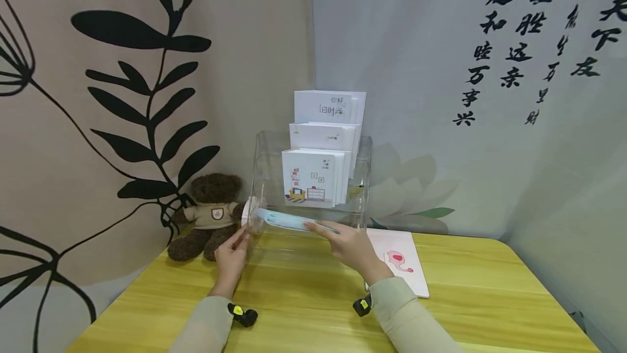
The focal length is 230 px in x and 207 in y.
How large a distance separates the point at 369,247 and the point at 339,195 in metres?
0.185

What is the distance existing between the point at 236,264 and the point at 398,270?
394 mm

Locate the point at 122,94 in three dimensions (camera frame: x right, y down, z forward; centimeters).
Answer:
(-42.0, -19.6, 50.3)

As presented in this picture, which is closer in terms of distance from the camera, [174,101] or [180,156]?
[174,101]

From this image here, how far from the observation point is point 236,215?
2.239ft

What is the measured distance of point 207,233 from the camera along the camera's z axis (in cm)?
67.3

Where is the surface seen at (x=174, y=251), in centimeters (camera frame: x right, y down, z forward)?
(-35.9, 20.6, 58.6)

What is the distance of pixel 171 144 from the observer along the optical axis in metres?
0.615

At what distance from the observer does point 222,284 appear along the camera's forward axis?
1.610 ft

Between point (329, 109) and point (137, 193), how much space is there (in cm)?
51.1

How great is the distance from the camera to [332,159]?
1.809 feet

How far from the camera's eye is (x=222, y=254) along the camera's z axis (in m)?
0.530

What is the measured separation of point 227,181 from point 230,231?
161mm

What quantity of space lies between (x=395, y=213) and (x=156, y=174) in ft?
2.268

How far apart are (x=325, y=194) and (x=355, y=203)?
181 mm

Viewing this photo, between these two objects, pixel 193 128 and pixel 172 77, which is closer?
pixel 172 77

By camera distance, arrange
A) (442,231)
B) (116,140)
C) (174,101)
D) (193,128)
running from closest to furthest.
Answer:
(116,140) < (174,101) < (193,128) < (442,231)

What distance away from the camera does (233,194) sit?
0.717 meters

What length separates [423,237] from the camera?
2.313ft

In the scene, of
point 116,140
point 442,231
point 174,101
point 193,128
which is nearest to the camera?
point 116,140

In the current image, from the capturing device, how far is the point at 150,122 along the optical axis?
55.8cm

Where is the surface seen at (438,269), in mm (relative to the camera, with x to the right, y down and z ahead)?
(307, 260, 598)
